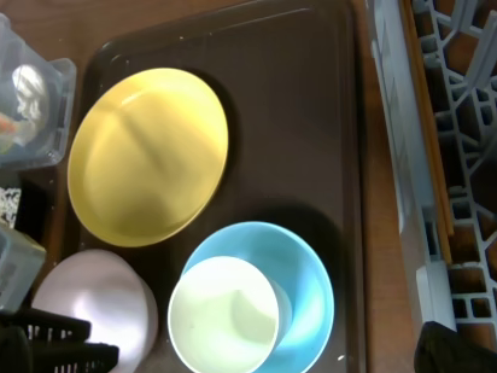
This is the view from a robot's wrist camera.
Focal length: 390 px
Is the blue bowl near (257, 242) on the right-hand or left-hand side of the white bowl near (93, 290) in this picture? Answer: Right.
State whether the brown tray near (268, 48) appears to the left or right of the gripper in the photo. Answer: Right.
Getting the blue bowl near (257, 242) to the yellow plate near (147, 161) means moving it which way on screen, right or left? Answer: Left.
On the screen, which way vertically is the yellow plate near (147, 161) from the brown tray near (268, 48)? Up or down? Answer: Down.
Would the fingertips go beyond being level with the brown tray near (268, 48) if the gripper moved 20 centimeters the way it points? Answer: Nope.
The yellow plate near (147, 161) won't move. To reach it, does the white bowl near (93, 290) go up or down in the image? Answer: Up.
